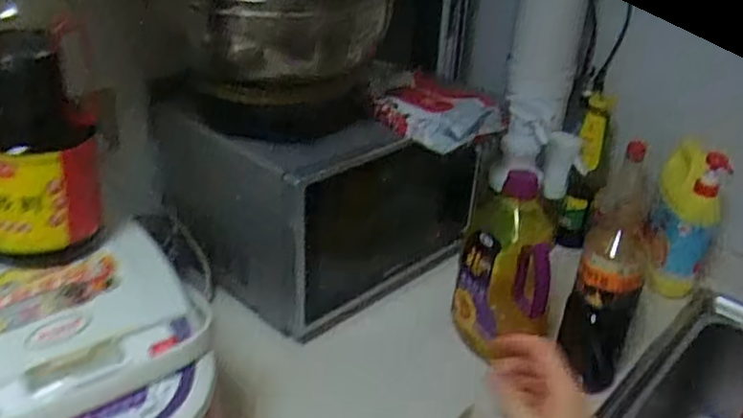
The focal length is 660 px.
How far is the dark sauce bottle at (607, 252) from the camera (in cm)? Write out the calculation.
Edges: (646, 145), (578, 376)
Real span ≈ 30.0 cm
Span in the image = √((646 − 578)² + (376 − 145)²) = 241 px
Distance from the camera = focal length × real span / span in the image = 660 × 30.0 / 241 = 82.2 cm
